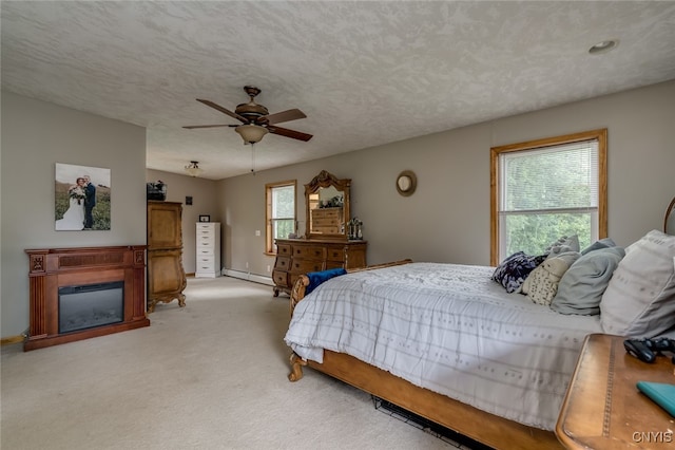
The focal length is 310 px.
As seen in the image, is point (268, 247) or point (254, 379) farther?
point (268, 247)

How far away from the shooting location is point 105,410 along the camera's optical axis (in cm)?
213

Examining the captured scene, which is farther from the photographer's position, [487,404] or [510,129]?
[510,129]

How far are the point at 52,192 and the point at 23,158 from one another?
0.40 meters

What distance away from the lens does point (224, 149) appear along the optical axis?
204 inches

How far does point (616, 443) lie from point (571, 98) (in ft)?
11.6

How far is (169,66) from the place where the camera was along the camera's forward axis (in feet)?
8.43

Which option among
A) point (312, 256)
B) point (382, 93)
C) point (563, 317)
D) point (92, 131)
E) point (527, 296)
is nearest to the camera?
point (563, 317)

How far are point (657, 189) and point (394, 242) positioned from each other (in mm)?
2849

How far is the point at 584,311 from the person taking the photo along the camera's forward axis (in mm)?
1514

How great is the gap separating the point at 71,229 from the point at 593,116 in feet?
18.7

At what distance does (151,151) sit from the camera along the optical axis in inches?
212

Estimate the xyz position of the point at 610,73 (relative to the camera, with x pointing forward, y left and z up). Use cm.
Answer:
(261, -226, 126)

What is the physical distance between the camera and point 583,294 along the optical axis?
60.5 inches

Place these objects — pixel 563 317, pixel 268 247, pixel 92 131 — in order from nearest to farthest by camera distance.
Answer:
pixel 563 317
pixel 92 131
pixel 268 247

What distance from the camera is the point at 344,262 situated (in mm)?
4691

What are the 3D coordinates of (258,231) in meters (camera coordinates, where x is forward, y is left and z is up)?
(7.13, 1.78, -0.16)

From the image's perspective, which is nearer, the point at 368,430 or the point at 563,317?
the point at 563,317

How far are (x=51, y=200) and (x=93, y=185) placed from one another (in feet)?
1.38

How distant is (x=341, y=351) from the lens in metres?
2.21

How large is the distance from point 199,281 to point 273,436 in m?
6.05

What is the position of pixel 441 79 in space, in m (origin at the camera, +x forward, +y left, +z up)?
(2.76, -0.91, 1.27)

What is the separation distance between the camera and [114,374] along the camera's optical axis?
266 cm
